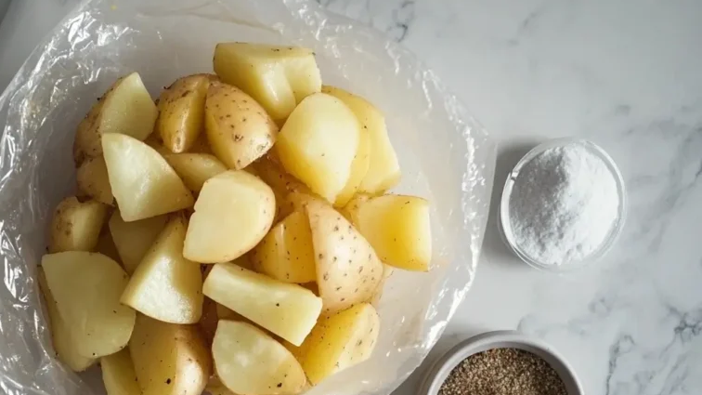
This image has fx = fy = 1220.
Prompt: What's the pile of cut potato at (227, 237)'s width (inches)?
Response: 7.1 inches

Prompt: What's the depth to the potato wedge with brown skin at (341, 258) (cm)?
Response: 53.3 centimetres

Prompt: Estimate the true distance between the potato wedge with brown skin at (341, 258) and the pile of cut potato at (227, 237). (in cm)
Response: 5.1 centimetres

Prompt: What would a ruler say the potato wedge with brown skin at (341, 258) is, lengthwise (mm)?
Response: 50 millimetres

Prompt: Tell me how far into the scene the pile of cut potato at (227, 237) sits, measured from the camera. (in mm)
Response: 535 millimetres

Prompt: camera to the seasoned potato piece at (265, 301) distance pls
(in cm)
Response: 54.1 centimetres

